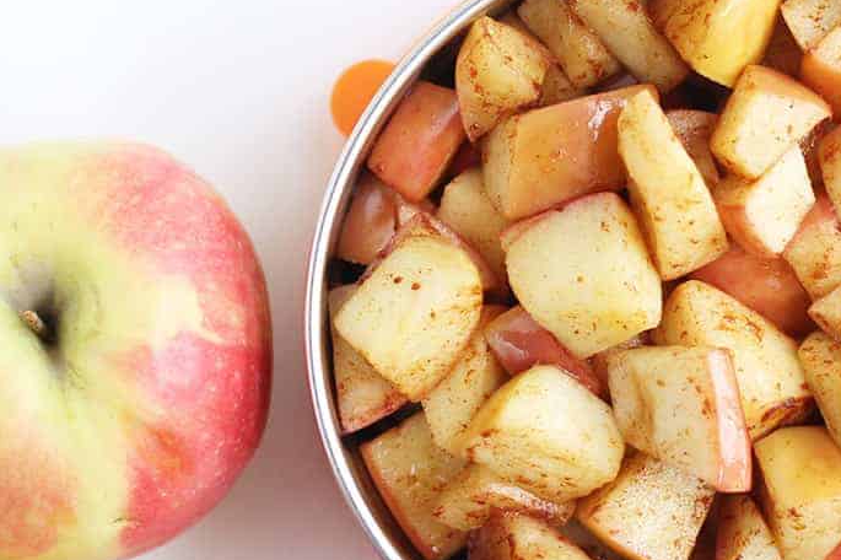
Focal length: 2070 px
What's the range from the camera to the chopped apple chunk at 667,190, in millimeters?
340 mm

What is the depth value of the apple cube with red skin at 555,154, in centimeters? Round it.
35 cm

